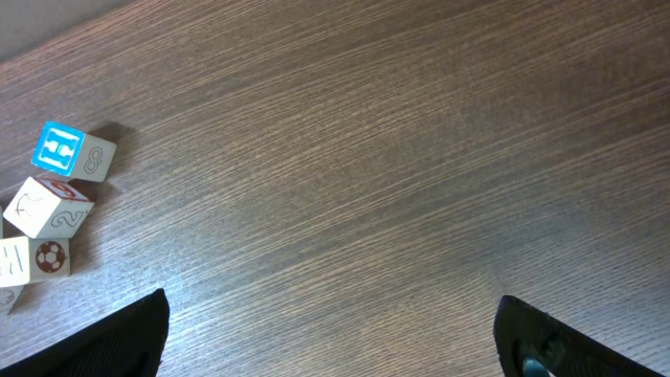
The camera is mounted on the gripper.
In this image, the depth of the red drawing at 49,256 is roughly 22 centimetres.
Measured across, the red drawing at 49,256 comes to 2 centimetres.
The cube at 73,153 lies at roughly 22 centimetres from the camera.
